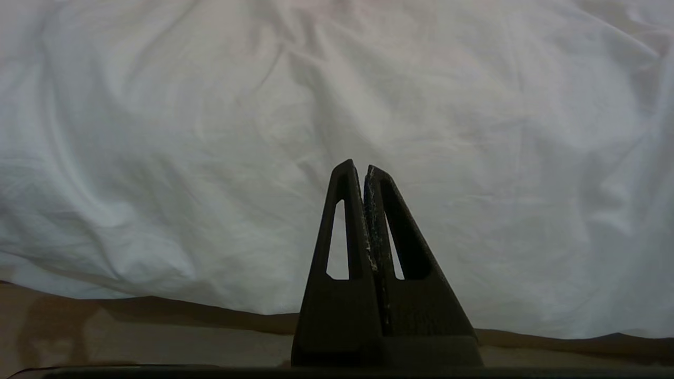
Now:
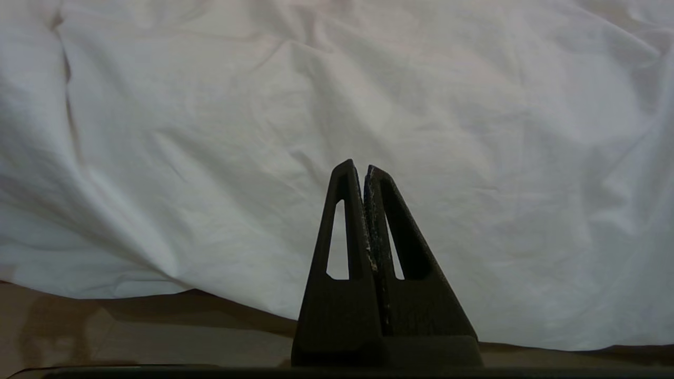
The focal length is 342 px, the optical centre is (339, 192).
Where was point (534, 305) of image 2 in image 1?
[532, 305]
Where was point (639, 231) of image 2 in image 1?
[635, 233]
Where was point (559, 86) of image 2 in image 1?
[557, 90]
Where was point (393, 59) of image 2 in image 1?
[392, 66]
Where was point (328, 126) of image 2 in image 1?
[329, 136]
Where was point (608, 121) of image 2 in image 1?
[606, 125]
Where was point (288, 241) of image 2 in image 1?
[292, 247]
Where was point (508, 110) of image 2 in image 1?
[507, 116]
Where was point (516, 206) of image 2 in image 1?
[514, 210]
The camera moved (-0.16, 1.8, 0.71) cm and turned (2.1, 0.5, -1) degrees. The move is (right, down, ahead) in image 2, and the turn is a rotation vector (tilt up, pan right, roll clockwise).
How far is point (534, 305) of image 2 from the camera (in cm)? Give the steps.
Same point in image 1: (532, 305)
Lens distortion: small
Without the rotation = (532, 305) rotated by (-2.1, -0.5, 1) degrees = (528, 322)
Parallax in y = 322 − 305 = 17 px
Pixels from centre = 322 − 192 = 130 px
Depth = (focal length × move down − pixels from centre × move ahead) / parallax = (342 × 1.8 − 130 × 0.71) / 17 = (615.6 − 92.3) / 17 = 523.3 / 17 = 30.8 cm
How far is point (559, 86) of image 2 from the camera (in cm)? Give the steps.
Same point in image 1: (557, 90)
Lens distortion: small
Without the rotation = (557, 90) rotated by (-2.1, -0.5, 1) degrees = (552, 108)
Parallax in y = 108 − 86 = 22 px
Pixels from centre = 108 − 192 = -84 px
Depth = (focal length × move down − pixels from centre × move ahead) / parallax = (342 × 1.8 − (-84) × 0.71) / 22 = (615.6 − (-59.64)) / 22 = 675.24 / 22 = 30.7 cm
